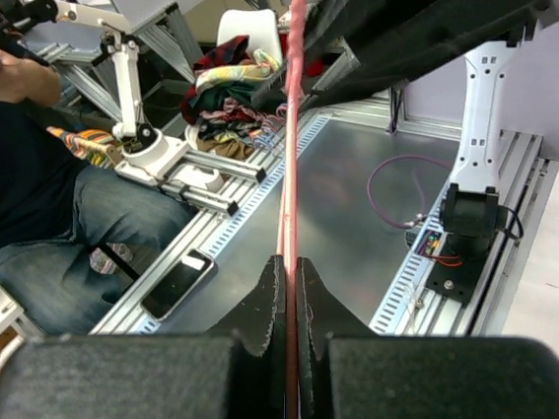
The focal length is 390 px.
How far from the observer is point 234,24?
67.56 inches

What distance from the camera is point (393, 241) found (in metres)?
0.684

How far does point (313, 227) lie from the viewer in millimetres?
762

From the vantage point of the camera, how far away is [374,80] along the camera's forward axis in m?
0.183

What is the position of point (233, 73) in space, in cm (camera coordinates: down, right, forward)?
(-53.9, -18.2, 153.9)

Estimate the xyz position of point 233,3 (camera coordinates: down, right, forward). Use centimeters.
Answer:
(-137.5, -30.7, 258.4)

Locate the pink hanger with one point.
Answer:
[290,120]

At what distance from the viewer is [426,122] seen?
850mm

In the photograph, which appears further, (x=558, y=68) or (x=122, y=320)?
(x=122, y=320)

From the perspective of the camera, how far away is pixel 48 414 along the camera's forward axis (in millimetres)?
30

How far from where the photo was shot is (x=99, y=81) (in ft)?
7.337

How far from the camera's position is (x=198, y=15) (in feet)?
8.047

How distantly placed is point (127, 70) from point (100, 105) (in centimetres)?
159.1

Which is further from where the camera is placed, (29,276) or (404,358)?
(29,276)

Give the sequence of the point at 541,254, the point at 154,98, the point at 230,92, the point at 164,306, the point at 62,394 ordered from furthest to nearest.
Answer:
the point at 154,98 → the point at 230,92 → the point at 164,306 → the point at 541,254 → the point at 62,394

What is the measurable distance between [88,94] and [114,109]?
161 mm

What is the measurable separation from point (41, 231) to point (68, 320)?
26.9cm

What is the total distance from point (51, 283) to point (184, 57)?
1.910 metres
